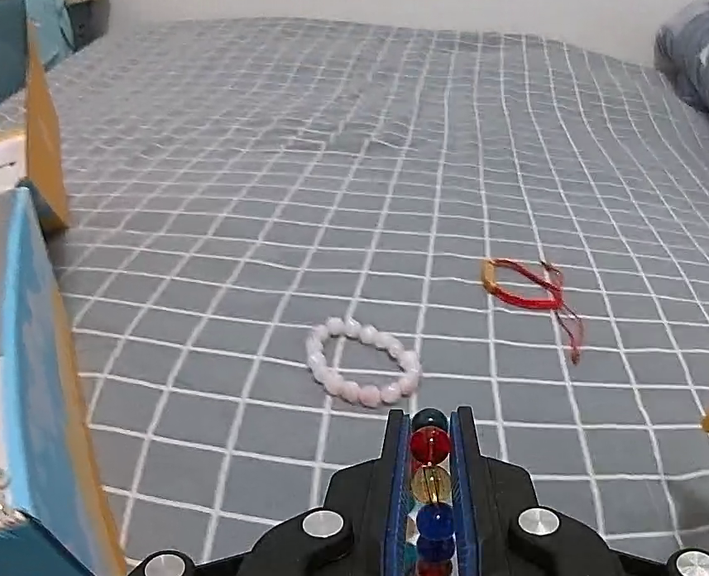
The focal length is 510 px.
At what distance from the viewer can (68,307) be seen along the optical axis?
1.158 ft

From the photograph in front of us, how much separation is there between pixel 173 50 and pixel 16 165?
2.171ft

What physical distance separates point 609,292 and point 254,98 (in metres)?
0.65

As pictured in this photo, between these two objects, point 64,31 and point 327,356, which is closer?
point 327,356

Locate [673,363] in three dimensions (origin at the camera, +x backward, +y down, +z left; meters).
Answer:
(-0.317, 0.055, -0.233)

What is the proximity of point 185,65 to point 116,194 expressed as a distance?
0.53 m

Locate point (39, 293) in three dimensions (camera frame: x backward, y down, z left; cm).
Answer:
(-24.2, 0.1, 17.5)

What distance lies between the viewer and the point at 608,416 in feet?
0.92

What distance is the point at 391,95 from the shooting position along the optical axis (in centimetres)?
82.0

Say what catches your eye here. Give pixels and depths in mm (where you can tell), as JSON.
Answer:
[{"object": "blue-and-white cardboard box", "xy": [26, 360], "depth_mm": 176}, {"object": "multicoloured glass-bead bracelet", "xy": [432, 484]}]

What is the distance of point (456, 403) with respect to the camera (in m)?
0.29

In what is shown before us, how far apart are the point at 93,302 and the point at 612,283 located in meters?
0.43

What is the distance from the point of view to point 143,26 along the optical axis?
1.13 m

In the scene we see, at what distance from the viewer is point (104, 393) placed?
0.29 m

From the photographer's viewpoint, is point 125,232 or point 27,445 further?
point 125,232

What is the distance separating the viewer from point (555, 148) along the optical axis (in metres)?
0.69

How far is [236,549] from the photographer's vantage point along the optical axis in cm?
21.8

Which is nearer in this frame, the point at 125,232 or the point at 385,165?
the point at 125,232
